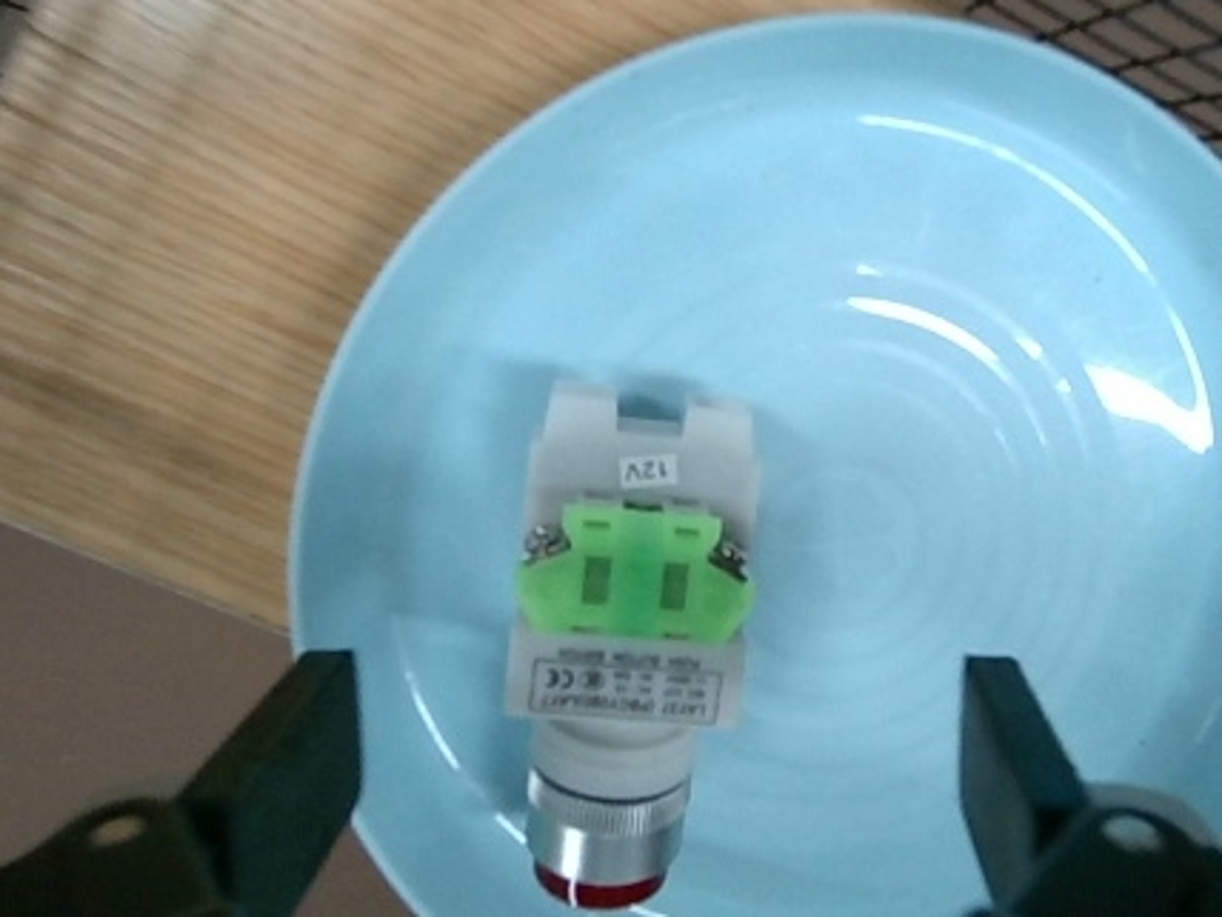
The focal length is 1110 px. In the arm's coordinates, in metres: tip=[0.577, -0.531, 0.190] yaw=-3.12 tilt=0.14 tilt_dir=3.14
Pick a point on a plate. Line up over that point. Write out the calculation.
Plate: at (1015, 329)
Going straight down, the gripper lands at: (655, 702)
Offset right in the image ≈ 0.069 m
Offset up in the image ≈ 0.053 m
Image right, in the arm's axes = (cos(yaw), sin(yaw)) = (cos(-3.12), sin(-3.12)) = (-1.000, -0.022)
Image up, in the arm's axes = (-sin(yaw), cos(yaw)) = (0.022, -1.000)
Move = offset right × image right + offset up × image up = 0.069 × (-1.000, -0.022) + 0.053 × (0.022, -1.000) = (-0.068, -0.055) m
Target = tip + move = (0.577, -0.531) + (-0.068, -0.055) = (0.509, -0.586) m
Length of the move = √((-0.068)² + (-0.055)²) = 0.087 m
Lined up to begin with (within 0.02 m)? 0.087 ≥ 0.02, so no
